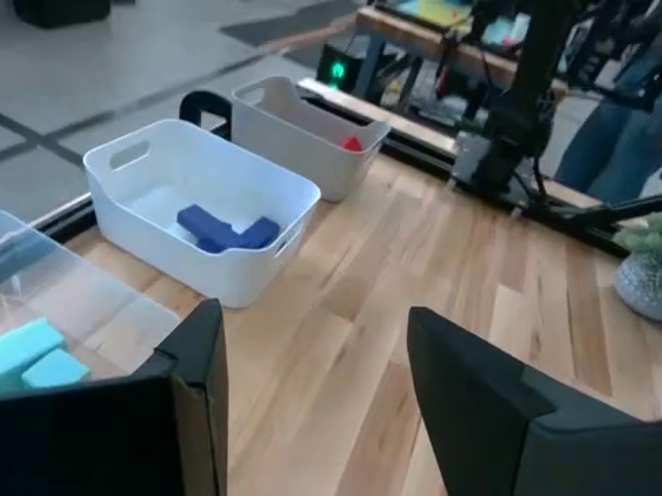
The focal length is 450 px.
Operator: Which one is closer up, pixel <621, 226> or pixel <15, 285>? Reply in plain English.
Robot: Should be pixel <15, 285>.
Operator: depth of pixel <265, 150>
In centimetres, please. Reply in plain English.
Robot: The depth is 58.7 cm.
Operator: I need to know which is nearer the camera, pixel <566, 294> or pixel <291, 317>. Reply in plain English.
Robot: Pixel <291, 317> is in front.
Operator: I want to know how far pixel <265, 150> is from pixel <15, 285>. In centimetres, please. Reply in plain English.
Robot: Somewhere around 33.1 cm.
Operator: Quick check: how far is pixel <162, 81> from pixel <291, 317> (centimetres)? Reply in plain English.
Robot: Roughly 279.3 cm in a straight line.
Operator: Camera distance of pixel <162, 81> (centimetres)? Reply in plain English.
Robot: I'd say 277.0 cm.
